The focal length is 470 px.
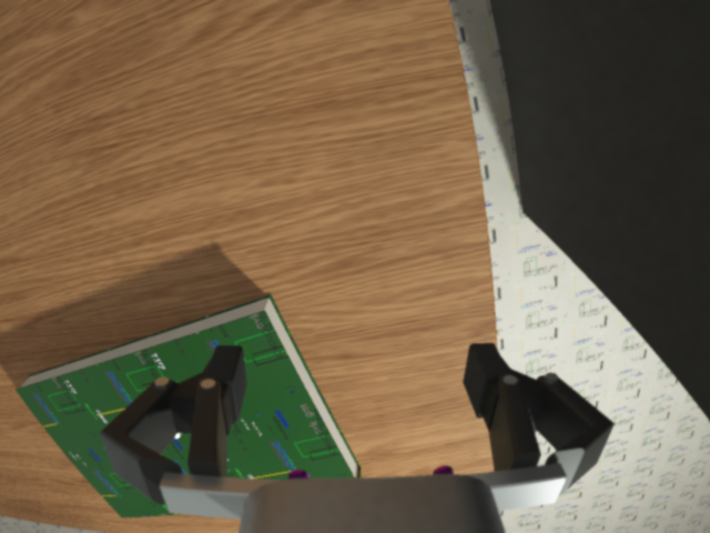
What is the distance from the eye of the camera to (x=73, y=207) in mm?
263

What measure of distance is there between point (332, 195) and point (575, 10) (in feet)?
1.744

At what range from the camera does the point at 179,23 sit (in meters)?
0.220

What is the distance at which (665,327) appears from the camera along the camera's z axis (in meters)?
0.494

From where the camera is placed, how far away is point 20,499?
0.407 m

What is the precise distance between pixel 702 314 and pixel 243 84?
493 mm

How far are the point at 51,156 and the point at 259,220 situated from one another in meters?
0.146

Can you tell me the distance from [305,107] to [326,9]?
0.055 m

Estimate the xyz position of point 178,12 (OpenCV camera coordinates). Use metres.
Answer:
(-0.096, -0.141, 0.218)

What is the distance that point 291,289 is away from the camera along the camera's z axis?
284 millimetres

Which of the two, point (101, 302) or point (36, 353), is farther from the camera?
point (36, 353)

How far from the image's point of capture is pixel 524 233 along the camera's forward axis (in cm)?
110.5

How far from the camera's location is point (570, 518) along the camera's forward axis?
157.8 centimetres

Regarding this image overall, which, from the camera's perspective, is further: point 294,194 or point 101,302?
point 101,302

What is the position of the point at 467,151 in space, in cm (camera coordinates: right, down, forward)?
(6.3, -6.4, 24.9)

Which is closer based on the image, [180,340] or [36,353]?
[180,340]

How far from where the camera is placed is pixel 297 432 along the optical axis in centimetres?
30.5
